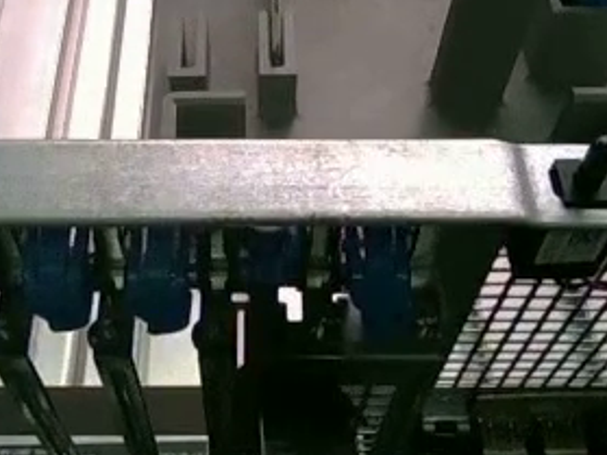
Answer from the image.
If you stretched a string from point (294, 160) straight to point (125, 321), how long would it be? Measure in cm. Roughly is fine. 5
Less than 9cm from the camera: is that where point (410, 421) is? No.
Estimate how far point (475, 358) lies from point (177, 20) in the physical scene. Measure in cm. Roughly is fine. 20
